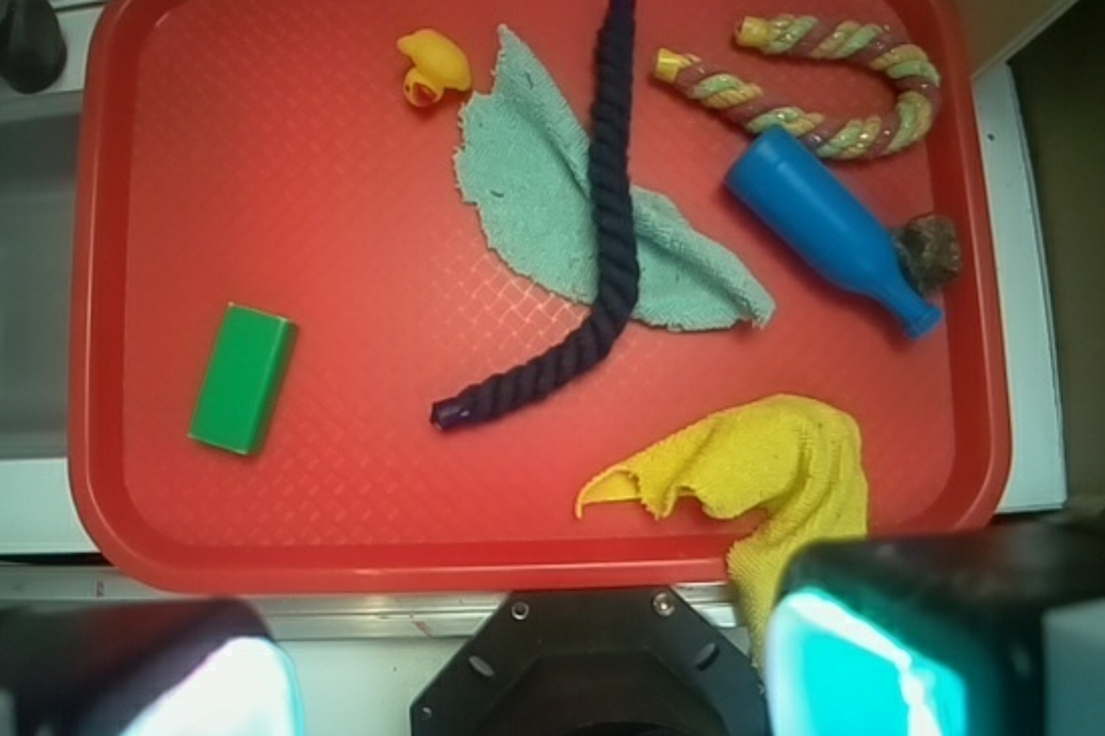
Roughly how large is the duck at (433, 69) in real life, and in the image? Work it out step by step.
Actual size: about 3.3 cm
Edge pixels: (421, 31), (443, 98)
Apparent size = sqrt((443 - 421)^2 + (98 - 31)^2) = 71 px
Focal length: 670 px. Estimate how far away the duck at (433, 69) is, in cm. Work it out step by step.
Distance from the camera = focal length * actual size / apparent size = 670 * 3.3 / 71 = 31.1 cm
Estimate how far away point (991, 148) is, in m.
0.33
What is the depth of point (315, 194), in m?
0.32
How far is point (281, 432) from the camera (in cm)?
31.3
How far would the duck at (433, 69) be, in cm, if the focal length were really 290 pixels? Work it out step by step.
Distance from the camera = focal length * actual size / apparent size = 290 * 3.3 / 71 = 13.5 cm
